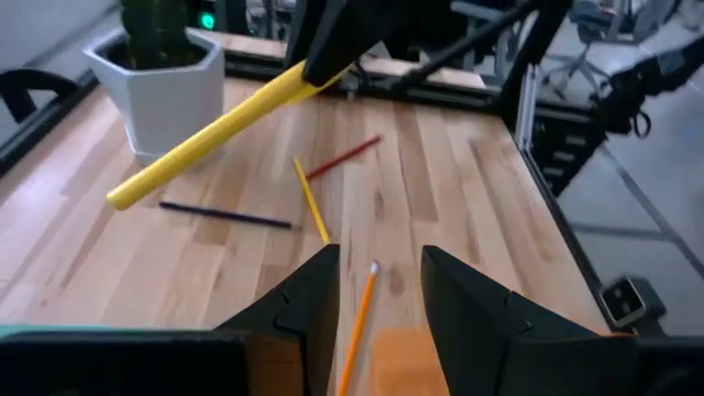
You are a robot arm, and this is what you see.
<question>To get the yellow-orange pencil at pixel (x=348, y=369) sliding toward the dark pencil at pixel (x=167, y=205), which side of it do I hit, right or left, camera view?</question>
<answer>right</answer>
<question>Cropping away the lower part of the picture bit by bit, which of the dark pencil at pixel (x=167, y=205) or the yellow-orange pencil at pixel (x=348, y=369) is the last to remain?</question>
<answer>the dark pencil</answer>
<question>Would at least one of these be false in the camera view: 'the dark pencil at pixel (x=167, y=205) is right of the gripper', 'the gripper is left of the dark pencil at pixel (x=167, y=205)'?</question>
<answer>yes</answer>
